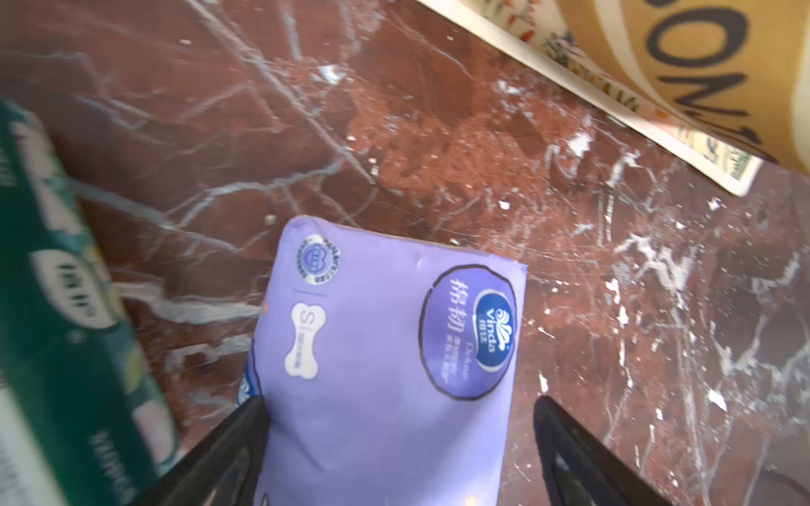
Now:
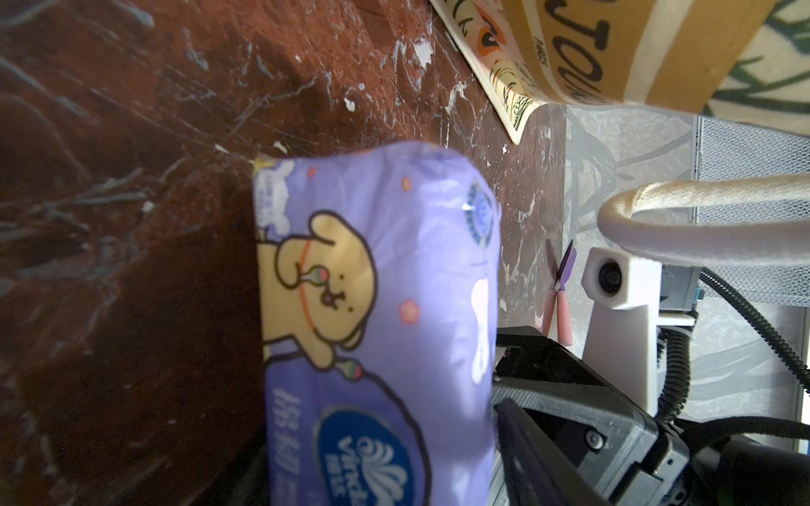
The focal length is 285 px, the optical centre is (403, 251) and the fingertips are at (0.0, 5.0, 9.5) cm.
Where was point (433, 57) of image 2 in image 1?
[591, 143]
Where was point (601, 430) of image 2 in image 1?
out of view
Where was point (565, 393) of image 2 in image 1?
out of view
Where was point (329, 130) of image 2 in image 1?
[486, 225]
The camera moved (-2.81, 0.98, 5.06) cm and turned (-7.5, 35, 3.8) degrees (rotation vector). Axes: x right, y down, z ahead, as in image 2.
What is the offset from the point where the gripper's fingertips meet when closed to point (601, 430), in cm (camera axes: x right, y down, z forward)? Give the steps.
In image 1: out of view, so can't triangulate
Depth by eye ≈ 13.4 cm
Right of the camera ≈ 9.4 cm
Down from the camera ≈ 7.9 cm
Offset = (right, down, depth) - fingertips = (9.4, 7.9, 13.4) - (0.0, 5.0, 9.5) = (9.4, 2.9, 3.9) cm
Between the fingers? no
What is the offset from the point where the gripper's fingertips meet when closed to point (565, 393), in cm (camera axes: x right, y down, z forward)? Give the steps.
In image 1: out of view, so can't triangulate
Depth by eye ≈ 14.2 cm
Right of the camera ≈ 8.1 cm
Down from the camera ≈ 6.6 cm
Offset = (right, down, depth) - fingertips = (8.1, 6.6, 14.2) - (0.0, 5.0, 9.5) = (8.1, 1.6, 4.7) cm
Between the fingers? no
